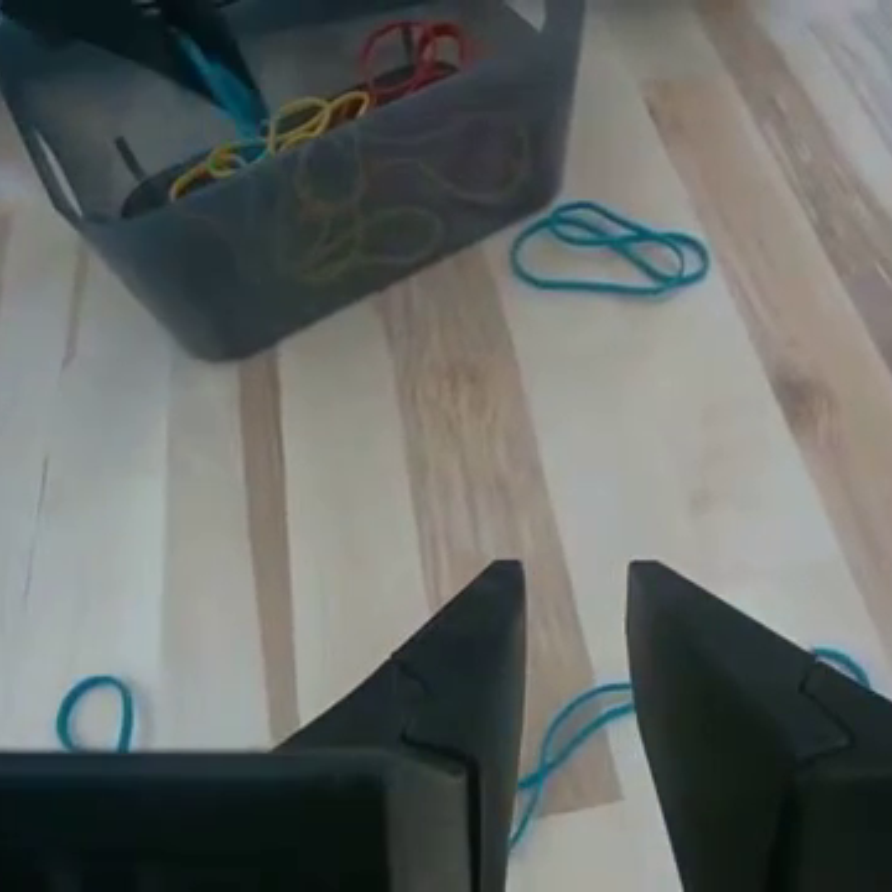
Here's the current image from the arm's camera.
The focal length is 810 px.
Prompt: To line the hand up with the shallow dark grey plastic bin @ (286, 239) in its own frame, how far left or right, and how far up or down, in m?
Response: Left: 0.087 meters; up: 0.026 meters

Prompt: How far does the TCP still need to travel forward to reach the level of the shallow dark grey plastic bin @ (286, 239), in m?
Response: About 0.195 meters

